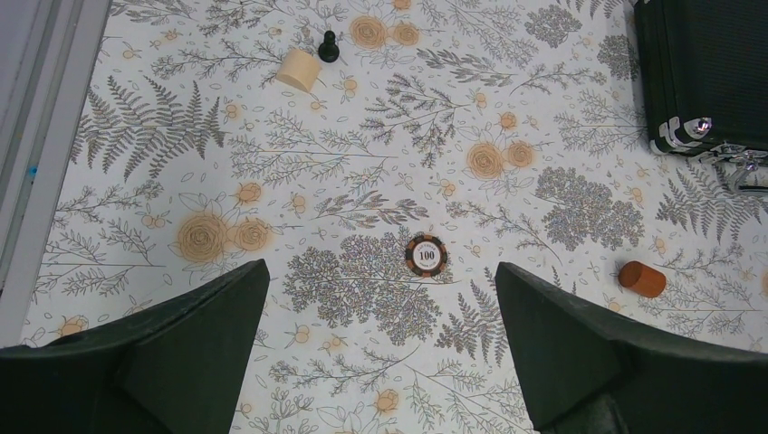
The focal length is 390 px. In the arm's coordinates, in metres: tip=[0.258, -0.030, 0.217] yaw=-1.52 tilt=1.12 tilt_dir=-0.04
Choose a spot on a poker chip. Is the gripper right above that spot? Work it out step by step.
Poker chip: at (425, 250)
Spot straight below the gripper: (341, 295)
Gap right in the image ≈ 0.076 m
Gap up in the image ≈ 0.042 m
Image right, in the arm's axes = (cos(yaw), sin(yaw)) = (cos(-1.52), sin(-1.52)) = (0.051, -0.999)
Image up, in the arm's axes = (-sin(yaw), cos(yaw)) = (0.999, 0.051)
Move = gap right * image right + gap up * image up = 0.076 * (0.051, -0.999) + 0.042 * (0.999, 0.051) = (0.046, -0.074) m
Target = tip + move = (0.258, -0.030) + (0.046, -0.074) = (0.304, -0.104) m
Distance to move = sqrt(0.046^2 + (-0.074)^2) = 0.087 m
Lined up (within 0.02 m)? 0.087 >= 0.02, so no
